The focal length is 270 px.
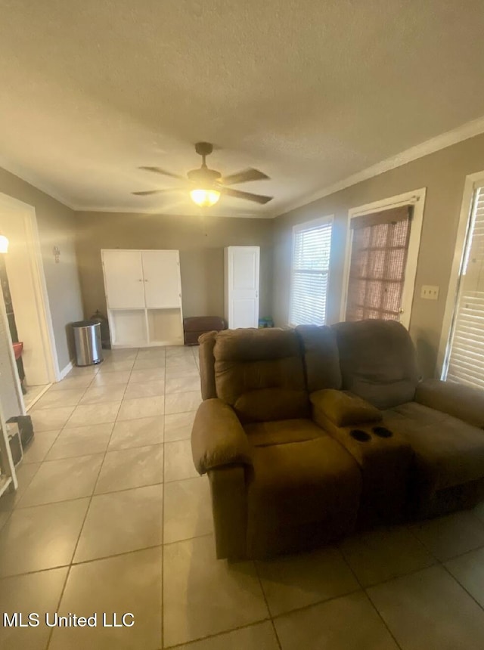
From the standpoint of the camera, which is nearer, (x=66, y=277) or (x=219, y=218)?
(x=66, y=277)

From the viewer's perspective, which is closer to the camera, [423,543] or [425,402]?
[423,543]

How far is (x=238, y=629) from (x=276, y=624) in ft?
0.51

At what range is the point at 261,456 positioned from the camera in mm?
1419

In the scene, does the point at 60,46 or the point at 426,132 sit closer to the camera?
the point at 60,46

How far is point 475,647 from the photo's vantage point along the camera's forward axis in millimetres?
1052

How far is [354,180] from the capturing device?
3053 millimetres

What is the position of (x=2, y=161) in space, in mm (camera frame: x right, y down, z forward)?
(-2224, -1521, 2551)

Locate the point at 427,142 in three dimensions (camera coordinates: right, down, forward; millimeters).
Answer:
(1485, -1461, 2195)

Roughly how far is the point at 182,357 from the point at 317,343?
2.84 meters

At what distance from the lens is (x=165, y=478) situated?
1.89 meters

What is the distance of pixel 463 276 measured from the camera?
6.80 feet

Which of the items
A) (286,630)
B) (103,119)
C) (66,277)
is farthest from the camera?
(66,277)

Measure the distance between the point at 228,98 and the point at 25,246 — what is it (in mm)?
2739

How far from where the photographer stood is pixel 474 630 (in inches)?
43.3

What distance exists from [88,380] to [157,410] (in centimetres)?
135

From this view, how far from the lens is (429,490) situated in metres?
1.45

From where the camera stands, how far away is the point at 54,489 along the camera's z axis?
1.79 m

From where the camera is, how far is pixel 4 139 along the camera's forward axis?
2.18 m

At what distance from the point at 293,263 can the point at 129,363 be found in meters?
3.10

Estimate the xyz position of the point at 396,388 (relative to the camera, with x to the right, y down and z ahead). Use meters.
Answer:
(1.16, 0.48, 2.07)

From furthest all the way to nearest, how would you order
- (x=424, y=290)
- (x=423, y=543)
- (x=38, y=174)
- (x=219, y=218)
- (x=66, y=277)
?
(x=219, y=218) > (x=66, y=277) > (x=38, y=174) > (x=424, y=290) > (x=423, y=543)

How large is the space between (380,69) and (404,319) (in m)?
1.91
